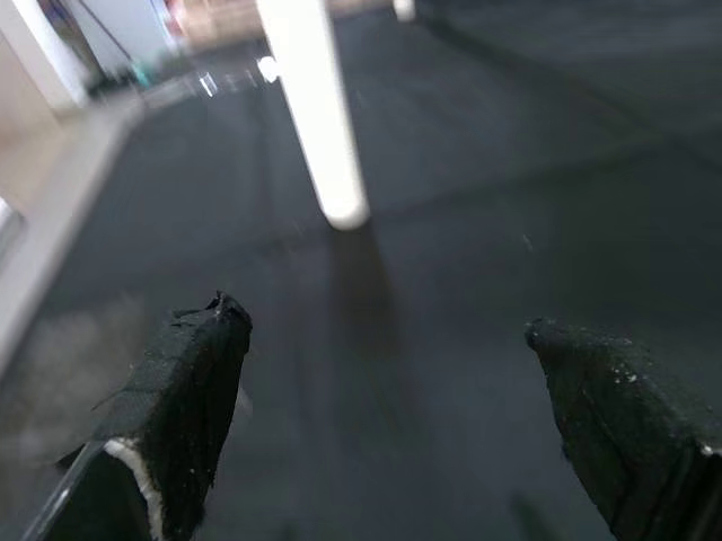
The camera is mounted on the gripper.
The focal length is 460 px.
Pixel (x=609, y=339) is how far from the camera, in cm? Tell me briefly.
Estimated at 8.0cm.
Pixel (x=156, y=409) — depth, in cm? Tell me briefly.
About 6.3cm.
How far does pixel (x=609, y=339) sit from pixel (x=190, y=313), in cm? Tell me briefly.
7.8cm
Estimate the camera's range to pixel (x=643, y=363). Report lengths in cm. Tell me briefly.
The camera is 7.3cm from pixel (x=643, y=363).
